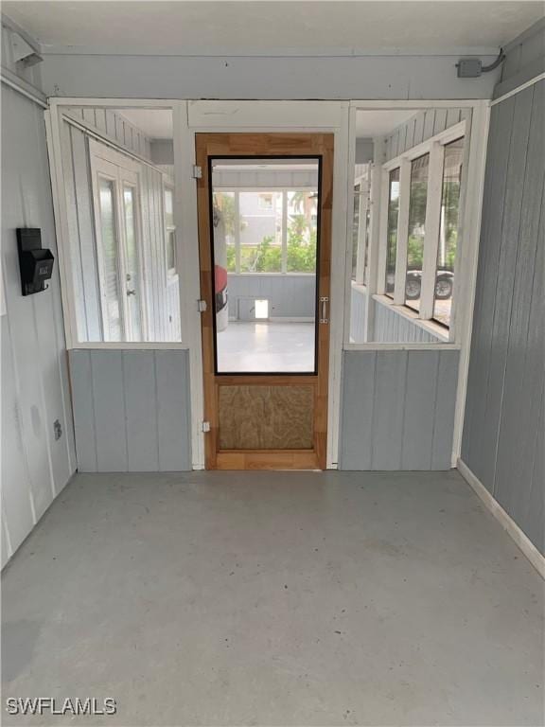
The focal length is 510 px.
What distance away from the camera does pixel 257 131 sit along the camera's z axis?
291 cm

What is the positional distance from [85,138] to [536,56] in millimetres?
2675

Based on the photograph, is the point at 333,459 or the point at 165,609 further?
the point at 333,459

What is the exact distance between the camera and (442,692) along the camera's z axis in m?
1.73

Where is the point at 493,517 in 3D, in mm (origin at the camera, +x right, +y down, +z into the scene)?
(1216, 846, 2791)

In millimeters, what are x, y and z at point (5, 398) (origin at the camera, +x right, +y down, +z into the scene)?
(-1234, 159, 2342)

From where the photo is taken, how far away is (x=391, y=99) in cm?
287

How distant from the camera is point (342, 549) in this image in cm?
253

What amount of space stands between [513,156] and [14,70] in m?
2.55

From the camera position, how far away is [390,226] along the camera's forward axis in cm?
537

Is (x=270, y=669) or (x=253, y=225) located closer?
(x=270, y=669)

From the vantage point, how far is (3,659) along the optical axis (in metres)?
1.86

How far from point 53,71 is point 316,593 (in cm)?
302

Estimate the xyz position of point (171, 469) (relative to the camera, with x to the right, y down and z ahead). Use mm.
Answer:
(-665, 696, 3346)

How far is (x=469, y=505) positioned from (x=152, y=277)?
3.74 meters

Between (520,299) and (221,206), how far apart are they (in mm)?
1736

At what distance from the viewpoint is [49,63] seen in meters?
2.79

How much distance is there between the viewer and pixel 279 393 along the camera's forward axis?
3305 millimetres

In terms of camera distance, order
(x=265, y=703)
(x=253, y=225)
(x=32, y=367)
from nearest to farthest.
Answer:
(x=265, y=703) → (x=32, y=367) → (x=253, y=225)

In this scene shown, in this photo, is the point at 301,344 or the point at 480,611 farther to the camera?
the point at 301,344

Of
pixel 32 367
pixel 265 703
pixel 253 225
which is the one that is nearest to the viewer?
pixel 265 703

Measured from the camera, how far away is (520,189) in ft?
8.30

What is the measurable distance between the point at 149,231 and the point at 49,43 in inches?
97.7
